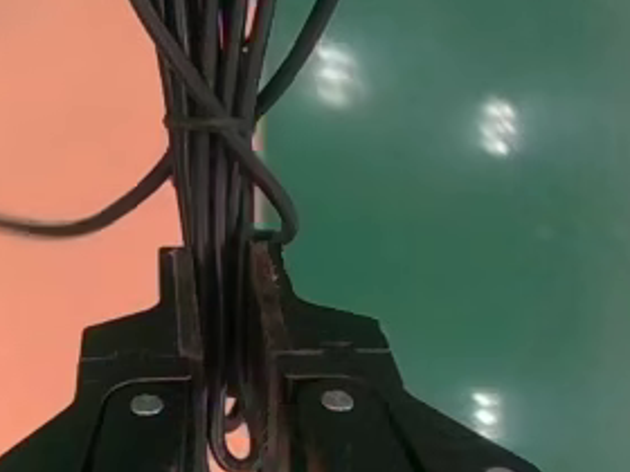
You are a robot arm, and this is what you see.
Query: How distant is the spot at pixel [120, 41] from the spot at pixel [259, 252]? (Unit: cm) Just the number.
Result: 33.4
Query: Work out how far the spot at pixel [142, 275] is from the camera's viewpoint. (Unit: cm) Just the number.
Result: 47.1
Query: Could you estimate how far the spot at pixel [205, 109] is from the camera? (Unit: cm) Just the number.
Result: 13.8
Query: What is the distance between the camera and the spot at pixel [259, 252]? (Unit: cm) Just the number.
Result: 15.1
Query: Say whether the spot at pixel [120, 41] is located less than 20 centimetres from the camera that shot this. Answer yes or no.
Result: no
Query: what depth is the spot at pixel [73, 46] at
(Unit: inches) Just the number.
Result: 17.3
